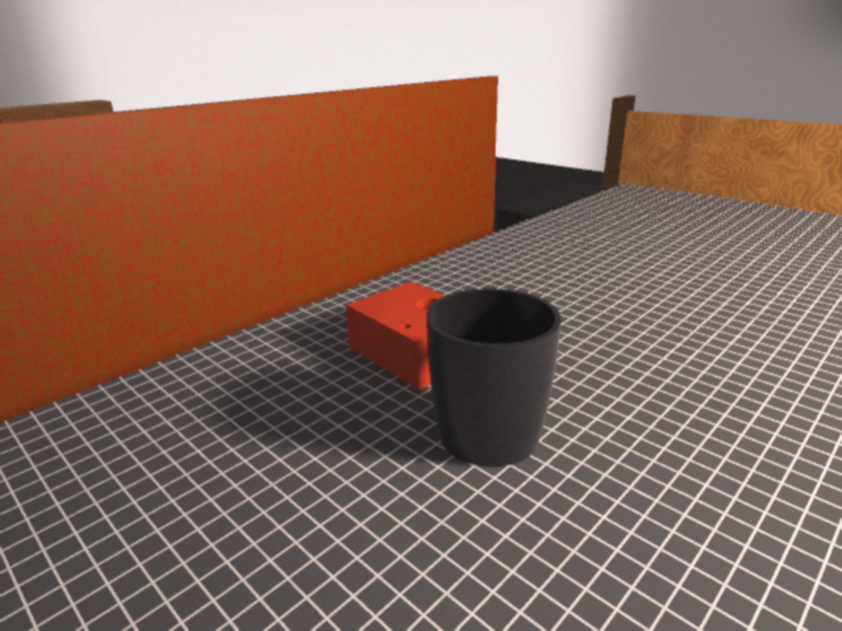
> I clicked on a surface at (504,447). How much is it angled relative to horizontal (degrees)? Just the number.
82
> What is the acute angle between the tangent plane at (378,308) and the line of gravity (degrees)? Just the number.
90
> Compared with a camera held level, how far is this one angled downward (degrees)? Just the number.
26
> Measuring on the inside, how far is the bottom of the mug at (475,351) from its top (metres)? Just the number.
0.10
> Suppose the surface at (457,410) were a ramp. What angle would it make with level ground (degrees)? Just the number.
85
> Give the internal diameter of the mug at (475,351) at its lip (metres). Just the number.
0.08
